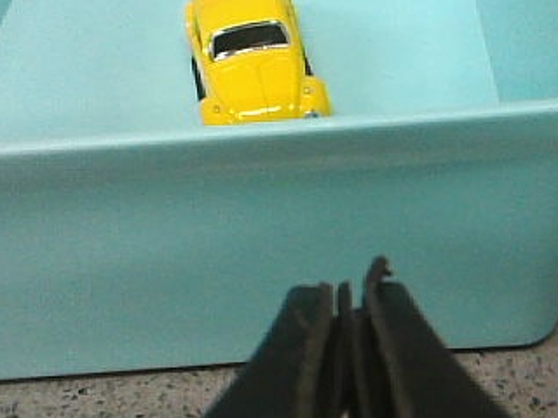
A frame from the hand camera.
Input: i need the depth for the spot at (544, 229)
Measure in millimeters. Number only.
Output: 203
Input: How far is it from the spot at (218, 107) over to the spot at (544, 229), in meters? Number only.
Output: 0.140
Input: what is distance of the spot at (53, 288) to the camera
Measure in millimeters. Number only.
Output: 226
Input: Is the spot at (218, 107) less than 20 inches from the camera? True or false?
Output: true
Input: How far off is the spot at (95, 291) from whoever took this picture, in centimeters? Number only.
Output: 22.7
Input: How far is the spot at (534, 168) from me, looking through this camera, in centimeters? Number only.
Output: 18.5
